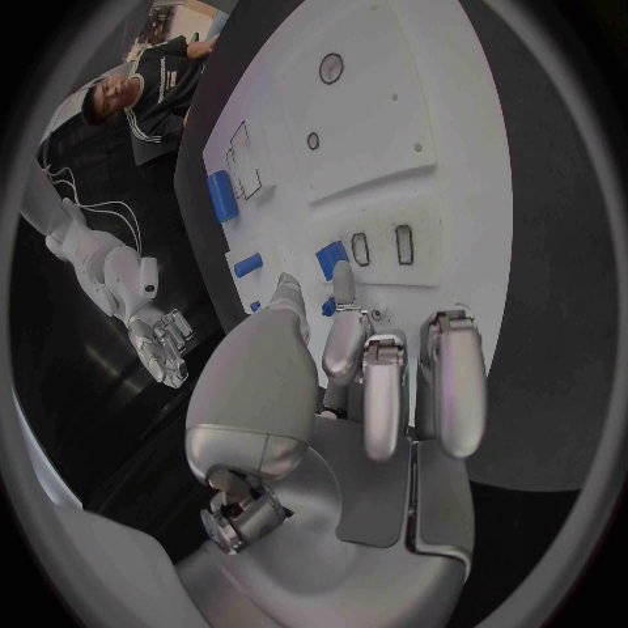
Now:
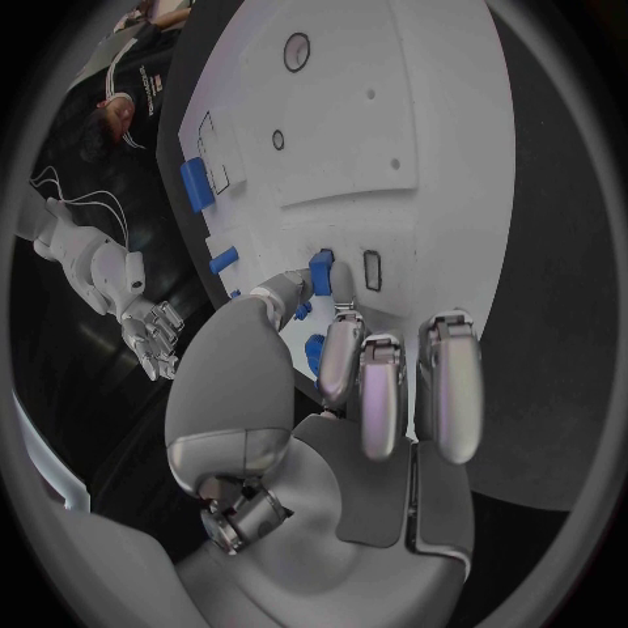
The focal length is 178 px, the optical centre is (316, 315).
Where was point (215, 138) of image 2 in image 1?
[247, 145]
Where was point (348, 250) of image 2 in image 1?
[380, 229]
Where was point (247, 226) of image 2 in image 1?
[273, 232]
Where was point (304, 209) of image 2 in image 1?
[335, 203]
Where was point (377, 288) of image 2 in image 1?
[409, 261]
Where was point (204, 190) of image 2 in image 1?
[229, 201]
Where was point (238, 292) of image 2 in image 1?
[258, 303]
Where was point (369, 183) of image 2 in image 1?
[397, 166]
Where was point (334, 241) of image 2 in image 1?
[366, 223]
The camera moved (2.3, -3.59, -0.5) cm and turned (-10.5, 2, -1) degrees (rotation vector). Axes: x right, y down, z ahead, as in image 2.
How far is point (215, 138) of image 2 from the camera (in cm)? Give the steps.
In image 1: (247, 145)
Lens distortion: too large to triangulate
Depth by eye ≈ 12.7 cm
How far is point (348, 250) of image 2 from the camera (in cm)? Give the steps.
In image 1: (380, 229)
Lens distortion: too large to triangulate
Depth by eye ≈ 11.5 cm
